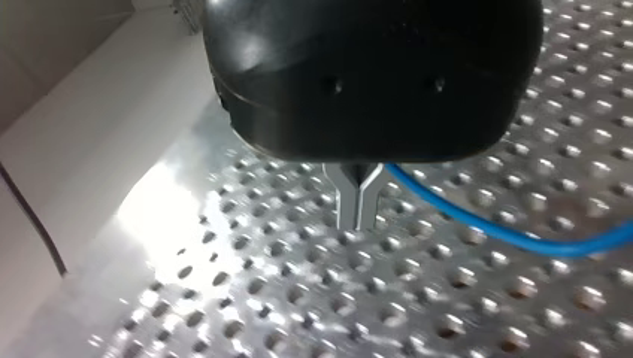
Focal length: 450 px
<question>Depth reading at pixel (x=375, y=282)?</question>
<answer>6.9 inches</answer>
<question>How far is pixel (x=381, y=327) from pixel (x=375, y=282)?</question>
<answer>0.7 inches</answer>
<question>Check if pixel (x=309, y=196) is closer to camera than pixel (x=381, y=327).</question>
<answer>No</answer>
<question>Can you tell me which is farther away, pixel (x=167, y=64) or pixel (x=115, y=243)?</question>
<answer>Pixel (x=167, y=64)</answer>
